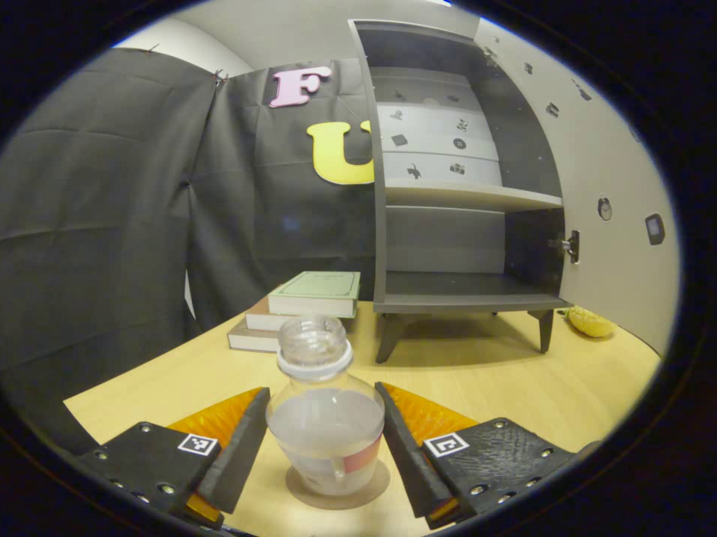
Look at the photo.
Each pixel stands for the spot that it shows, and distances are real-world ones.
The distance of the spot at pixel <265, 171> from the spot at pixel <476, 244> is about seventy-eight centimetres.
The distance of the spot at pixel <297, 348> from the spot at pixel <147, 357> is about ninety-two centimetres.
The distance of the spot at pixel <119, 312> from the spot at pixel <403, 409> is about eighty-seven centimetres.
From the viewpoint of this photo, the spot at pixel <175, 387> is twenty-seven centimetres away.
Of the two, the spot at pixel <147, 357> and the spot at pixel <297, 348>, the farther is the spot at pixel <147, 357>.
